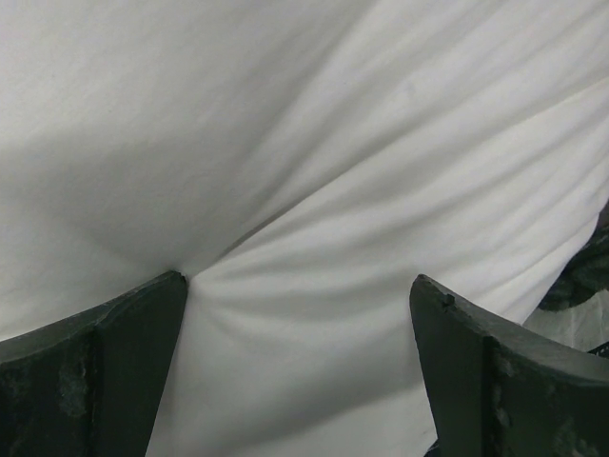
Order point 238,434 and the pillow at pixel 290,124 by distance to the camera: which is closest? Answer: pillow at pixel 290,124
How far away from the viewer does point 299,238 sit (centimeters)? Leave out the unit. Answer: 13.7
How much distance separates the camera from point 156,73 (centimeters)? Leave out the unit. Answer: 10.9
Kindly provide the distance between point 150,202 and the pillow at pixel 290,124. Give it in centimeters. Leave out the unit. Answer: 4.7
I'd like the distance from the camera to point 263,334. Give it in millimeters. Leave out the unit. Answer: 142
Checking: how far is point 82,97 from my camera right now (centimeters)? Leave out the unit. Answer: 10.6
